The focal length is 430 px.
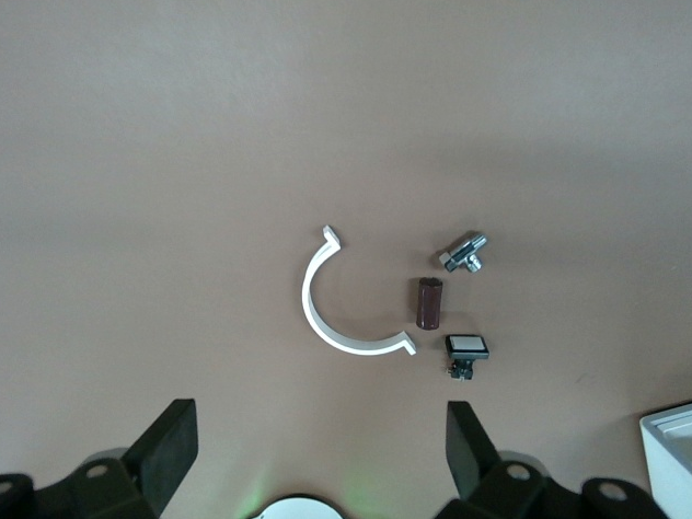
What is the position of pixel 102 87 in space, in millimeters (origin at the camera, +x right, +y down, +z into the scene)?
(-270, -191, 469)

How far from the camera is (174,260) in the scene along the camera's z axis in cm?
53.6

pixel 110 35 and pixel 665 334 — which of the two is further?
pixel 665 334

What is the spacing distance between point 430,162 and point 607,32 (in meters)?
0.22

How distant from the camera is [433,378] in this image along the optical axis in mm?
588

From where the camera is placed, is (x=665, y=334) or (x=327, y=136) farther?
(x=665, y=334)

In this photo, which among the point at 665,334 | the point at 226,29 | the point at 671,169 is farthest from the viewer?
the point at 665,334

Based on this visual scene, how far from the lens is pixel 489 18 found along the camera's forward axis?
43.9 centimetres

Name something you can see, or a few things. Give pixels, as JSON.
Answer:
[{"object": "white half-ring clip", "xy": [364, 347]}]

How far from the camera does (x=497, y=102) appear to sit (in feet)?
1.53

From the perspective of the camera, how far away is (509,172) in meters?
0.49

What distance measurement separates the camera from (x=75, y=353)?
58.6cm

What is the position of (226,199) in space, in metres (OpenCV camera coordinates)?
(-0.143, -0.072, 0.509)

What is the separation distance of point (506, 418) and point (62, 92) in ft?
2.31

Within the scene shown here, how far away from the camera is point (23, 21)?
0.45 m

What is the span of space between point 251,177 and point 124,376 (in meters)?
0.34

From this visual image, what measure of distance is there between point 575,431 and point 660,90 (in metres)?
0.47

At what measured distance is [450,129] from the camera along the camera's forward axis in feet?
1.57
